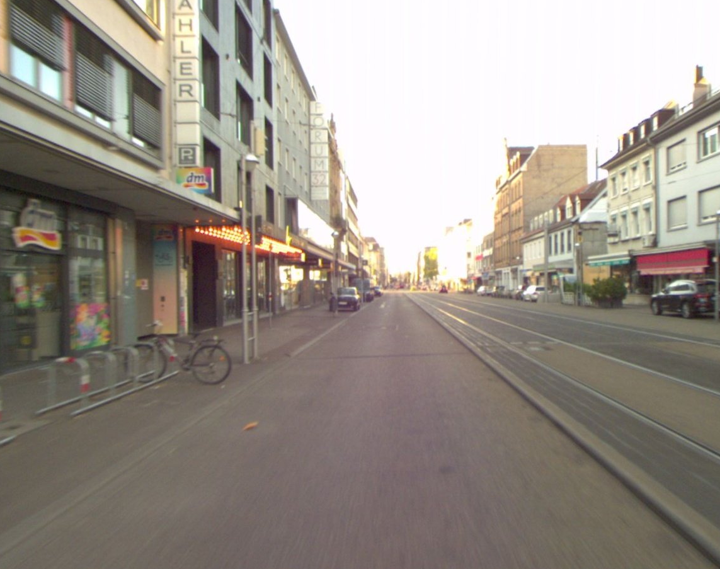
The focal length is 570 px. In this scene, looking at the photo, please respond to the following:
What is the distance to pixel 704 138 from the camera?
30.0 m

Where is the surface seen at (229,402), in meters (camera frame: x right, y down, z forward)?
(-1.92, 1.76, 8.67)

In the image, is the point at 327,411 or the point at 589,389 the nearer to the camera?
the point at 327,411

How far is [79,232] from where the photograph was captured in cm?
1352

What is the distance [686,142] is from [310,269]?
2592 cm

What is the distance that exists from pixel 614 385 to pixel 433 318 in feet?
58.1

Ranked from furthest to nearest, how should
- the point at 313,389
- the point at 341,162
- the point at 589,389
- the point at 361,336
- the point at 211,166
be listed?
the point at 341,162
the point at 211,166
the point at 361,336
the point at 313,389
the point at 589,389

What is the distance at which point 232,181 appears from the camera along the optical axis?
74.0 feet

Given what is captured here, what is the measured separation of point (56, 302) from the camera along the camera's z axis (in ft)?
38.6

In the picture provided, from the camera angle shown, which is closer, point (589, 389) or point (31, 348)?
point (589, 389)

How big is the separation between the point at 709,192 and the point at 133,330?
2890 centimetres

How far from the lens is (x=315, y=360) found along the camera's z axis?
13338 millimetres

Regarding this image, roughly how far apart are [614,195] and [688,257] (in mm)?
15300

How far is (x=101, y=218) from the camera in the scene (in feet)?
43.5

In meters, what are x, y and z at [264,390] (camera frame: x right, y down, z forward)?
(-1.55, 1.78, 9.68)

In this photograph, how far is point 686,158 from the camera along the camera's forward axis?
1252 inches

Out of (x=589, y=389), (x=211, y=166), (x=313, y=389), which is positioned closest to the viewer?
(x=589, y=389)

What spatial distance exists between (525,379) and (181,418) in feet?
17.3

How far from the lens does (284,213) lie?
1324 inches

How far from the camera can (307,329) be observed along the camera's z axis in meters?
22.1

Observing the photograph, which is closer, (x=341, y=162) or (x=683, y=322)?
(x=683, y=322)

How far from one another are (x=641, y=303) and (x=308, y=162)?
25.6 metres

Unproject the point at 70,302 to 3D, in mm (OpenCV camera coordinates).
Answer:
(-5711, 369, 11768)
